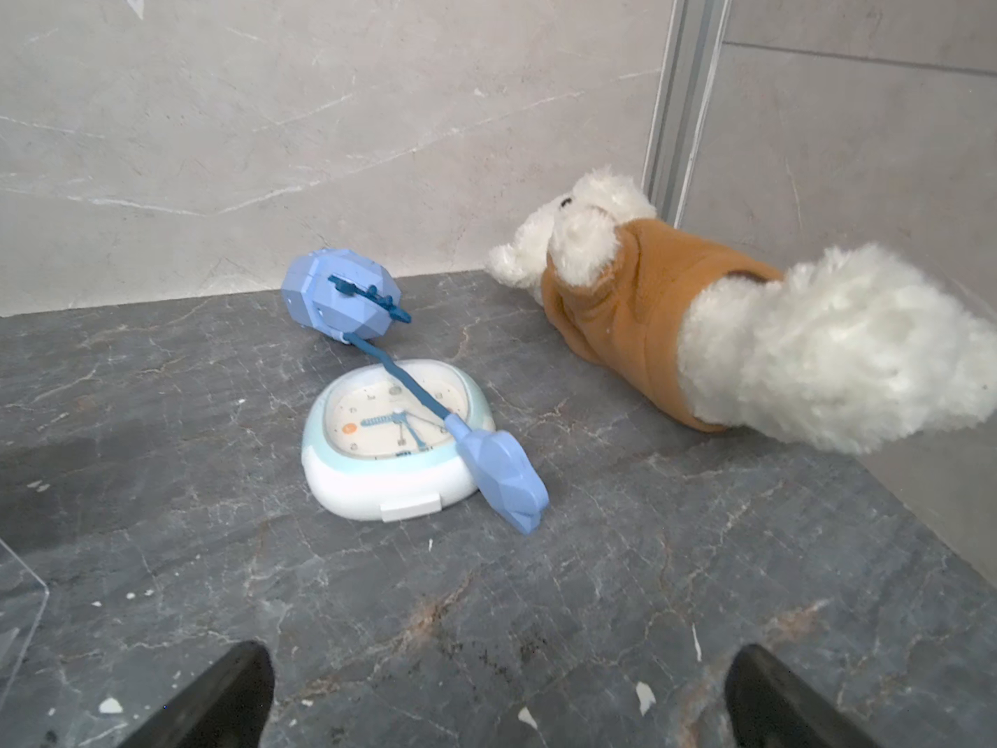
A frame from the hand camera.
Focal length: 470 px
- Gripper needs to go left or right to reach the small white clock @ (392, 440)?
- Confirmed: left.
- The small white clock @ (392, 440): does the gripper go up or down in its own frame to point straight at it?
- In the gripper's own frame, pointing straight at the small white clock @ (392, 440) requires the gripper to move down.
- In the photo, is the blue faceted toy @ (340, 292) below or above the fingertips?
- In the photo, the blue faceted toy @ (340, 292) is above the fingertips.
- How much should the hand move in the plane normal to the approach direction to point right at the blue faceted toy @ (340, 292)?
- Slide 9.9 cm to the left and 0.8 cm up.
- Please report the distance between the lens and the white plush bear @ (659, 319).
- It's about 25.1 cm away.
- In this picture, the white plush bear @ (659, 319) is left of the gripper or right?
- Easy: right.
